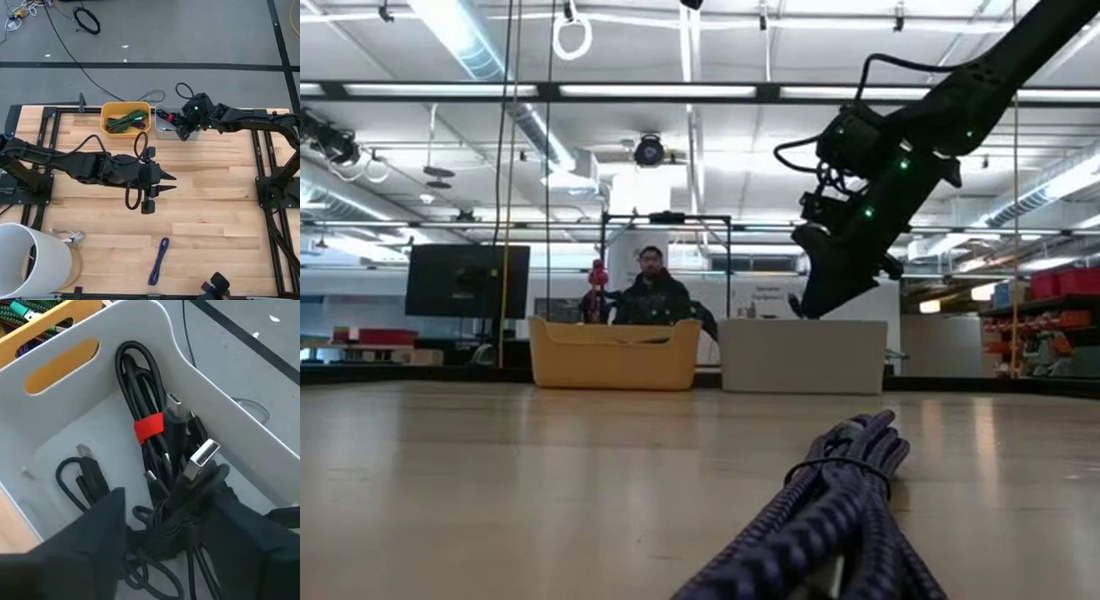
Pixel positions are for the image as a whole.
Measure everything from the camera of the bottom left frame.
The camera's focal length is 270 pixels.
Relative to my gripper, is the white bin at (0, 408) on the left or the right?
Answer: Easy: left.
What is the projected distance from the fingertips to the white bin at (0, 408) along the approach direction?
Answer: That'd be 6.2 cm.
